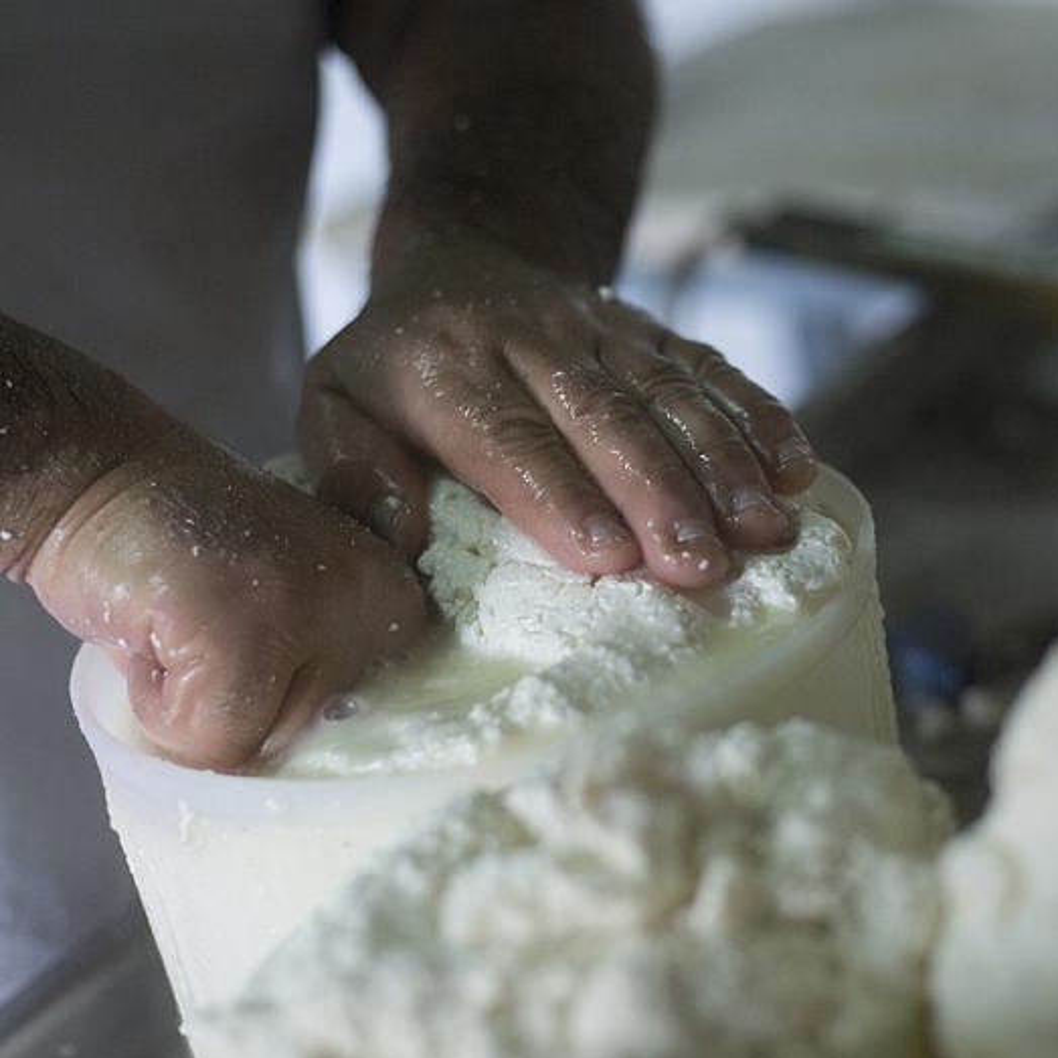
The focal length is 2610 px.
range to the cheese curd mound at pixel 620,945 = 72.1 centimeters.
